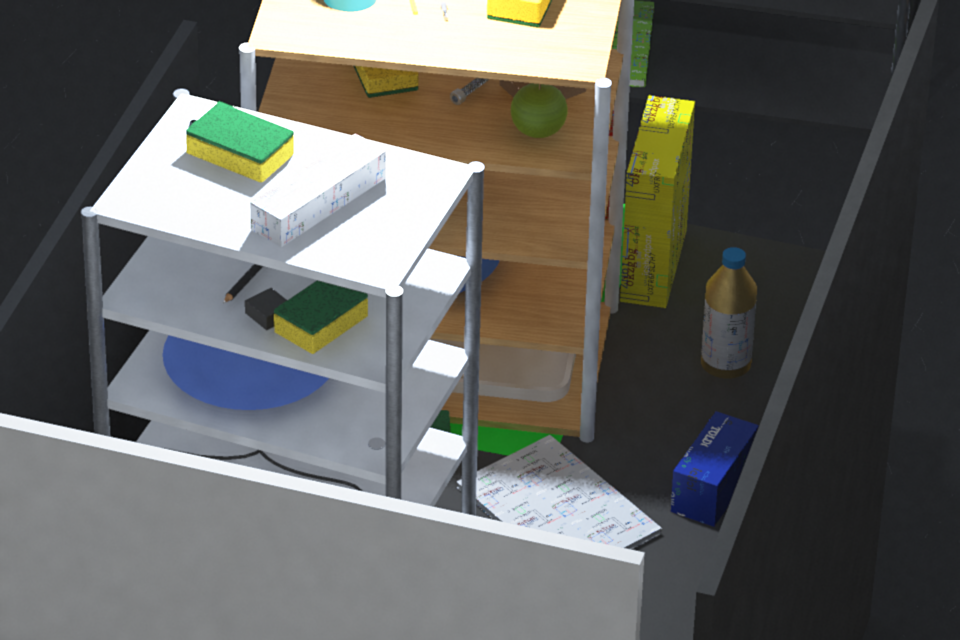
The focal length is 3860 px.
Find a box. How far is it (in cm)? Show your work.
Location: (657, 201)
Endpoints: (649, 305), (663, 97)
Apparent span = sqrt((663 - 649)^2 + (305 - 97)^2) = 208 px
True span: about 28.3 cm
Distance from the camera = focal length * true span / apparent span = 3860 * 28.3 / 208 = 525.2 cm
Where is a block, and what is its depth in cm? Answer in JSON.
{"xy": [264, 307], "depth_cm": 450.7}
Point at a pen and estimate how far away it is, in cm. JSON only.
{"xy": [242, 282], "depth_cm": 456.1}
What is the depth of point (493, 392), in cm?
507.2
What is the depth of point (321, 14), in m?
4.777
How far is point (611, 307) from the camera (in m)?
5.227
